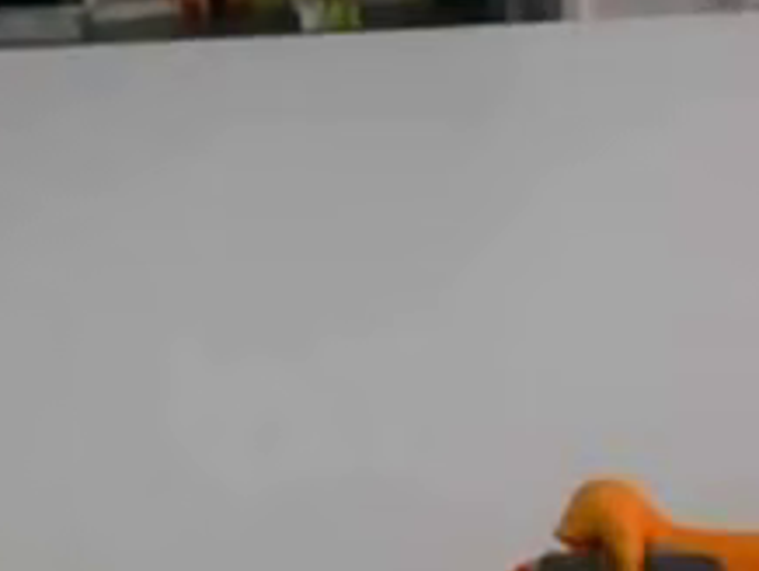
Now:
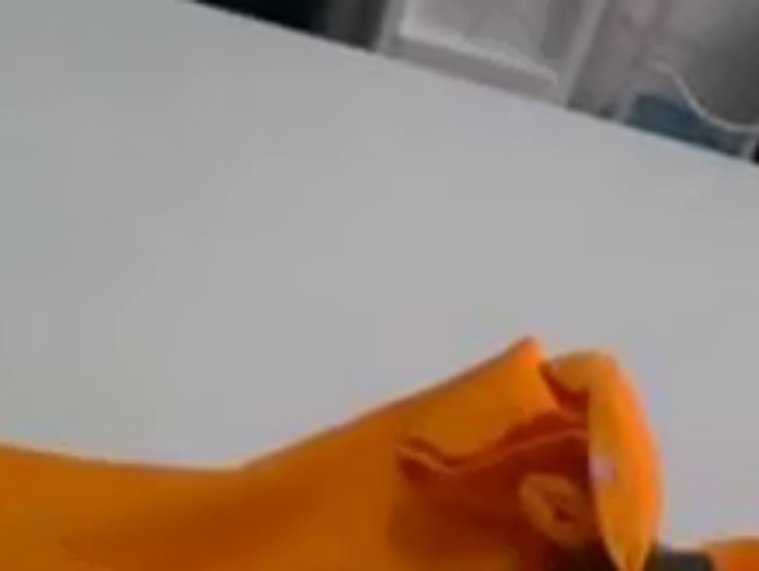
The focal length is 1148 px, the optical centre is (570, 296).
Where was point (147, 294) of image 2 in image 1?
[639, 259]
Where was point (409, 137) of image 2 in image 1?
[752, 72]
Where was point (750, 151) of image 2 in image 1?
out of view
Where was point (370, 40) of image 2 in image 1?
hidden
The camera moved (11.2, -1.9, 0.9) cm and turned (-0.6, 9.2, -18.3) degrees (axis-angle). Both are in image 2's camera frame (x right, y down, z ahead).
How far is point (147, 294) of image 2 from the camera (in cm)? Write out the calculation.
Match in image 1: (639, 259)
Lens distortion: small
Corrected for the turn = (639, 259) rotated by (0.6, -9.2, 18.3) degrees = (467, 241)
Disparity in x = 467 − 147 = 320 px
Pixels from centre = 467 − 570 = -103 px
Depth = (focal length × move right − pixels from centre × move ahead) / disparity = (1148 × 11.2 − (-103) × 0.9) / 320 = (12857.6 − (-92.7)) / 320 = 12950.3 / 320 = 40.5 cm
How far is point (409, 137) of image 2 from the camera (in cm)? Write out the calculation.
Match in image 1: (752, 72)
Lens distortion: small
Corrected for the turn = (752, 72) rotated by (0.6, -9.2, 18.3) degrees = (631, 102)
Disparity in x = 631 − 409 = 222 px
Pixels from centre = 631 − 570 = 61 px
Depth = (focal length × move right − pixels from centre × move ahead) / disparity = (1148 × 11.2 − 61 × 0.9) / 222 = (12857.6 − 54.9) / 222 = 12802.7 / 222 = 57.7 cm
